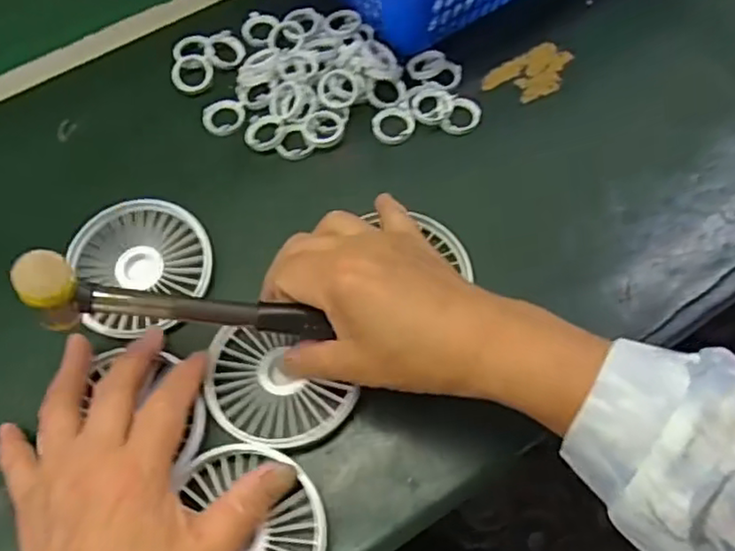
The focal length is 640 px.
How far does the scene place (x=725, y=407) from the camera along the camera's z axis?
0.861 feet

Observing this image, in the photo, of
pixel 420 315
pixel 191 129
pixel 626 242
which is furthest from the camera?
pixel 191 129

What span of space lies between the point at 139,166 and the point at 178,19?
0.421 ft

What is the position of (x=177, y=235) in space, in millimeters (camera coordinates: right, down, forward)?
(-118, -25, 400)

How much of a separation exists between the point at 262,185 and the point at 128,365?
0.148 m

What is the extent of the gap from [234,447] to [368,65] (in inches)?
10.48

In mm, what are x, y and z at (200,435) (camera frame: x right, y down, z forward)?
(-89, 85, 343)

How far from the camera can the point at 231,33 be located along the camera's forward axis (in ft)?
1.534

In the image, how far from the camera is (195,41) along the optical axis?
467mm

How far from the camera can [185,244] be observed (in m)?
0.397

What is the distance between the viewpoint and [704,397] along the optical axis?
265 millimetres

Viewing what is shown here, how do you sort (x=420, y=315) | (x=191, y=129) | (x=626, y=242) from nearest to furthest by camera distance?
(x=420, y=315) < (x=626, y=242) < (x=191, y=129)

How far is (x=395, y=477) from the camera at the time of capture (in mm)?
342

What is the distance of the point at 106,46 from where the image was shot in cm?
48.1

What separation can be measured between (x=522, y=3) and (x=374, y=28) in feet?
0.369

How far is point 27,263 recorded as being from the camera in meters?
0.277

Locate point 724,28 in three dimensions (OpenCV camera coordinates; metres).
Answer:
(0.253, -0.175, 0.456)

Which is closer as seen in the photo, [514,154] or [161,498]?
[161,498]

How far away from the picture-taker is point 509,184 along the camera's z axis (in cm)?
42.1

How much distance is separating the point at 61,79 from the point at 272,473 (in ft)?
1.105

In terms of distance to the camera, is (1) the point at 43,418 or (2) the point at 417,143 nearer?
(1) the point at 43,418

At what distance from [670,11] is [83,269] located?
43.8 cm
